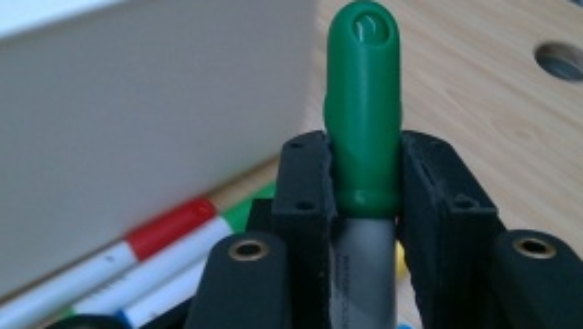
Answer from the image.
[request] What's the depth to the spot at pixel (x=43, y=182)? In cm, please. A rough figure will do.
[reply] 20cm.
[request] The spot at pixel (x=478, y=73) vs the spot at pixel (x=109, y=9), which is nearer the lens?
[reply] The spot at pixel (x=109, y=9).
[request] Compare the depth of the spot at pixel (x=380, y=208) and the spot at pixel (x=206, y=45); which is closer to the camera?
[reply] The spot at pixel (x=380, y=208).
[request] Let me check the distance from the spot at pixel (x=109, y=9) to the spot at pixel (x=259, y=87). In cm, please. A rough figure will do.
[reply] 9cm.
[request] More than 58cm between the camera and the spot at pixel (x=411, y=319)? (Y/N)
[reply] N.
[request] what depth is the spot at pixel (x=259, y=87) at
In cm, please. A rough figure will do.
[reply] 23cm.
